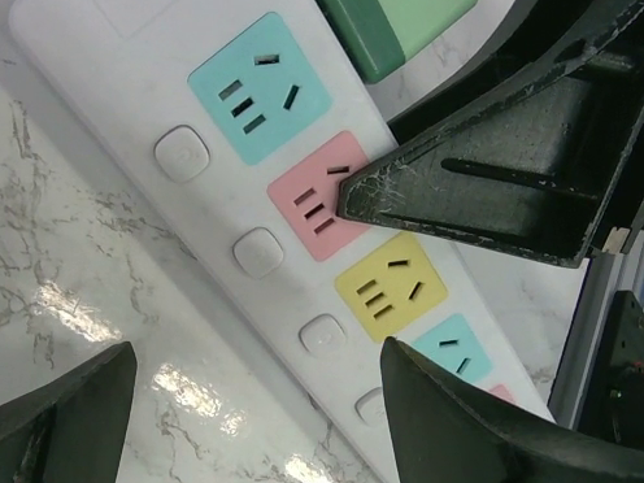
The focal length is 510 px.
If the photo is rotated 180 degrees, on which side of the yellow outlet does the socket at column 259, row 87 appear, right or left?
Right
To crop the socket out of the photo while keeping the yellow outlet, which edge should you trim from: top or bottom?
Top
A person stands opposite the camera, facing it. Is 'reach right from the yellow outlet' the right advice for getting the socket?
Yes
